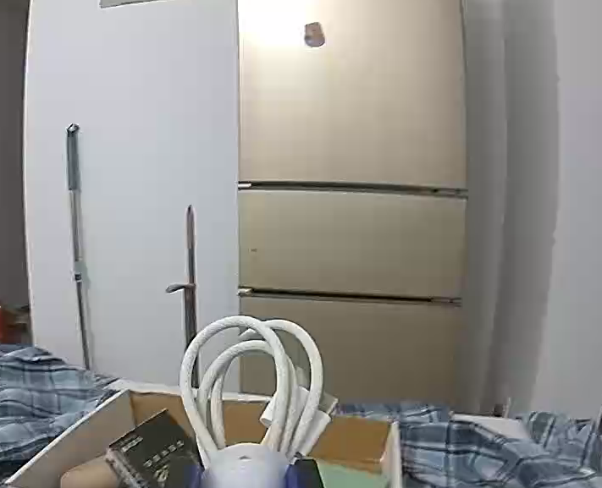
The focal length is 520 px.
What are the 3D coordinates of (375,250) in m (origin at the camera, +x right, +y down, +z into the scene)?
(0.167, 0.013, 1.163)

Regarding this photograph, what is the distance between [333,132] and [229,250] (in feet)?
2.299

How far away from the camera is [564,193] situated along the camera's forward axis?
1.181 m

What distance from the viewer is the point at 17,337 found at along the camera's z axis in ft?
9.177

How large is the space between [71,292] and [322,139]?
45.42 inches

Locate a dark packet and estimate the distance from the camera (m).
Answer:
[154,452], 0.279 m

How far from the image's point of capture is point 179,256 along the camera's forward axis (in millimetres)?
1727

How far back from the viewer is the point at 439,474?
1.234 ft

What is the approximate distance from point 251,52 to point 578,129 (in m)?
0.811

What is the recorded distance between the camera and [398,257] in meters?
1.160

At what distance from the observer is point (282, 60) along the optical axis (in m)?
1.138

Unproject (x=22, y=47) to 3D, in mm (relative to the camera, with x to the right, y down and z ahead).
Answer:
(-2019, -1592, 3358)

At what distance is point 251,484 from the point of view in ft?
0.348

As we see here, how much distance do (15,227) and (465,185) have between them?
3319 millimetres

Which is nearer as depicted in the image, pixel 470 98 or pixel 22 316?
pixel 470 98

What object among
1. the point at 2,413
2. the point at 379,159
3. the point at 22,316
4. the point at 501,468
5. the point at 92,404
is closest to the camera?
the point at 501,468

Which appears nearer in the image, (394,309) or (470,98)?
(394,309)

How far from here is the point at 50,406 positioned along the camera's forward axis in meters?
0.455

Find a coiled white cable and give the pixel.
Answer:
[251,435]
